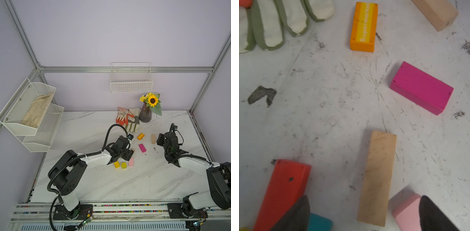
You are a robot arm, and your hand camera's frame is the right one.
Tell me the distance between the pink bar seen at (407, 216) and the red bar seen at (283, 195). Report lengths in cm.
about 10.9 centimeters

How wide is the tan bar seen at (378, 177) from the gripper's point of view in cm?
about 2.5 centimeters

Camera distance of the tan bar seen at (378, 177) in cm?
about 13.8 centimeters

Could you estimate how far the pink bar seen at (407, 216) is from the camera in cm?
about 12.8 centimeters

